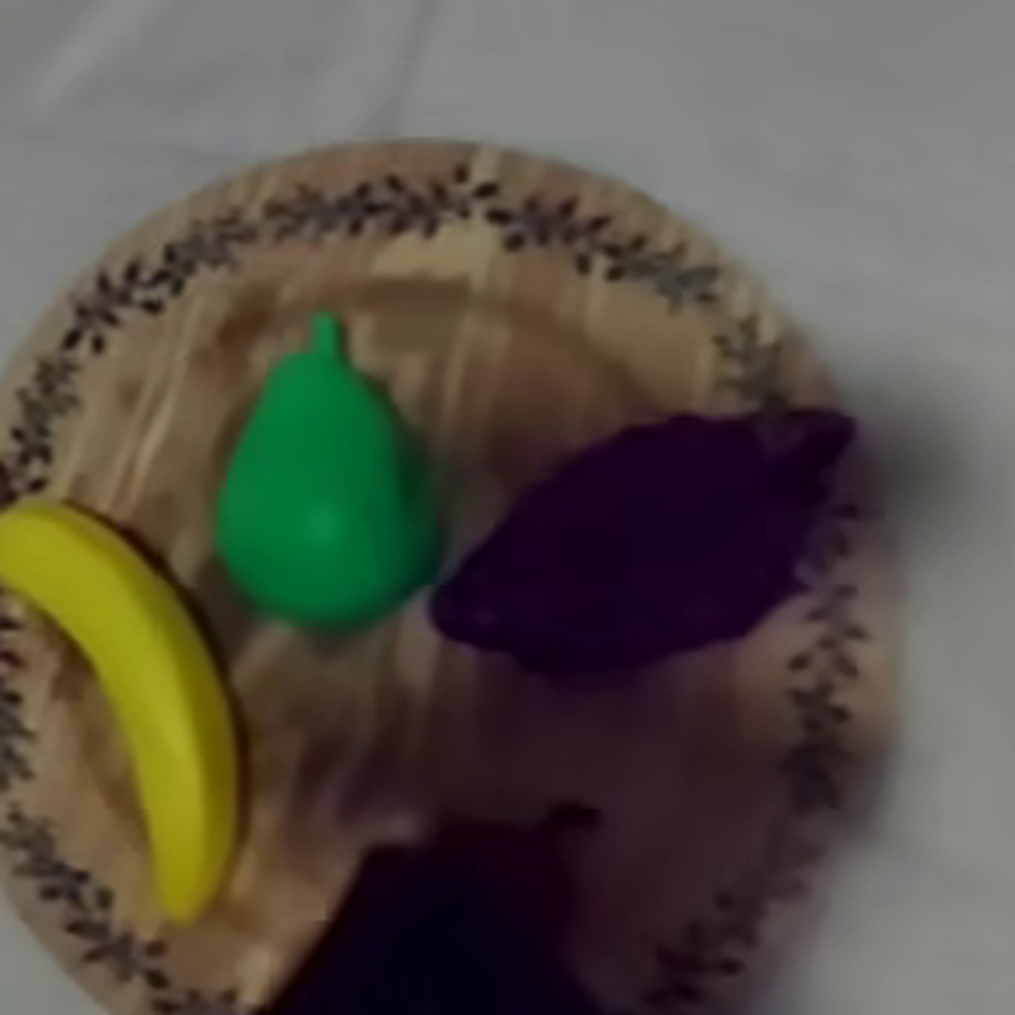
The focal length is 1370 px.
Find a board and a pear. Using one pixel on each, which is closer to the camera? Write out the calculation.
Board: pixel (418, 246), depth ≈ 42.5 cm
Pear: pixel (327, 488), depth ≈ 37.9 cm
Compare the depths: 37.9 < 42.5
Closer to the camera: pear
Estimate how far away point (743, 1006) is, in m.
0.39
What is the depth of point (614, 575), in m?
0.36
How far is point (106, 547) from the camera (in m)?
0.41
